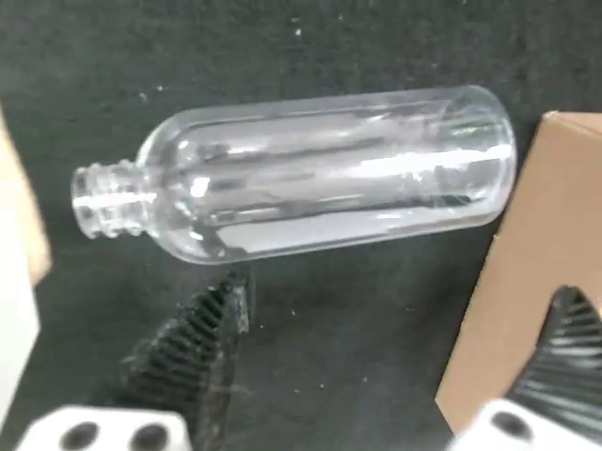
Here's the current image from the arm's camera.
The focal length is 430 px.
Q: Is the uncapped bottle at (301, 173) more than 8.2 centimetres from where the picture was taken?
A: yes
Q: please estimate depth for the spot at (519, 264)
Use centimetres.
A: 15.2 centimetres
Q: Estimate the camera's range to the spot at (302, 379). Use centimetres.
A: 18.6 centimetres
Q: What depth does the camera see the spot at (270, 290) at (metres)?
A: 0.159 metres
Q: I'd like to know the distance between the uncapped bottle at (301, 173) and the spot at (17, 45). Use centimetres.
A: 7.7 centimetres
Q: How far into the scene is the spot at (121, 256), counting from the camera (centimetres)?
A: 13.8 centimetres
